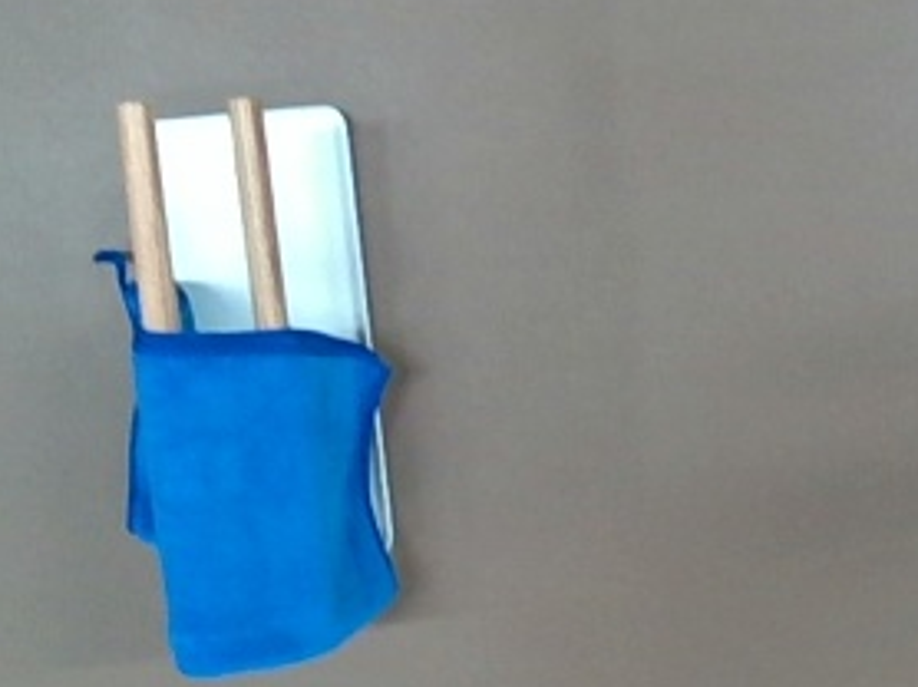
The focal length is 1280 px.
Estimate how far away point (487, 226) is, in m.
0.684
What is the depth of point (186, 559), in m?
0.571
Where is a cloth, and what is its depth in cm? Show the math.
Location: (255, 421)
Edge pixels: (130, 468), (369, 442)
Span in the image = √((369 - 130)² + (468 - 442)²) = 240 px
Real span ≈ 11.0 cm
Distance = focal length × real span / span in the image = 1280 × 11.0 / 240 = 58.7 cm
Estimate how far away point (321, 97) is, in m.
0.672
